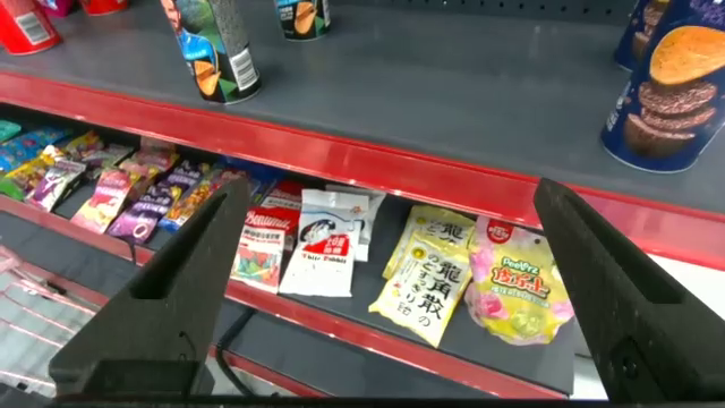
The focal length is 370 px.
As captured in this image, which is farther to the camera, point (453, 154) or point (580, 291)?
point (453, 154)

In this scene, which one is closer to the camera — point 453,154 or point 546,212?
point 546,212

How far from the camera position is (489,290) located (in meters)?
0.576

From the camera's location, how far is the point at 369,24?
1.668 ft

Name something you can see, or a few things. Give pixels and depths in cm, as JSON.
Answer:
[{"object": "green-black can", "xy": [215, 45], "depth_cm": 32.4}, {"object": "packets", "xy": [323, 237], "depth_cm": 72.5}]

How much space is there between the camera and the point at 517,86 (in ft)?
1.215

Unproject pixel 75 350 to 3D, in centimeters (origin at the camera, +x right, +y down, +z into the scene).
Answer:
(-5.0, 2.5, 6.5)

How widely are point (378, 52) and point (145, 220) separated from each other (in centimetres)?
67.0

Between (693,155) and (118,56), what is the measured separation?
2.028 ft

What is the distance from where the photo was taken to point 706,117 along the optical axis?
238 mm

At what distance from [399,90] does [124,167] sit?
2.829 ft

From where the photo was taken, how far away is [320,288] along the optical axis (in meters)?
0.689

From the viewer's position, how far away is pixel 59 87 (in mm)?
445

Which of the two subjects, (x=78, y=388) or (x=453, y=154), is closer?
(x=78, y=388)

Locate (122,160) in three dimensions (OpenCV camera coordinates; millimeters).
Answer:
(-644, -126, 998)

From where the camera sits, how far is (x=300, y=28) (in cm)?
46.8

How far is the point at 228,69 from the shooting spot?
1.131 ft

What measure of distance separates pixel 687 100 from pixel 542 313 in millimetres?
389
